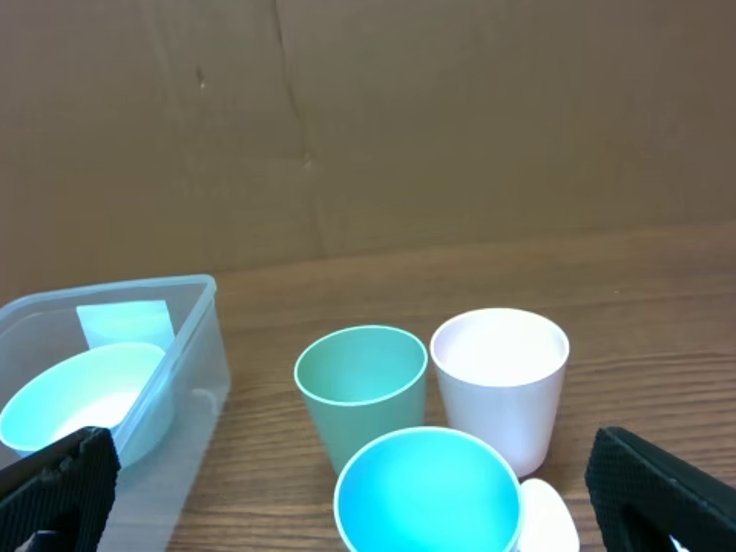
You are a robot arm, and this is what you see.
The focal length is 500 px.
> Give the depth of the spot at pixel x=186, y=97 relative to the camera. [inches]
21.8 in.
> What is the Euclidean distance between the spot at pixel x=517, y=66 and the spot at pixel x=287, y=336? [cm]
~36.8 cm
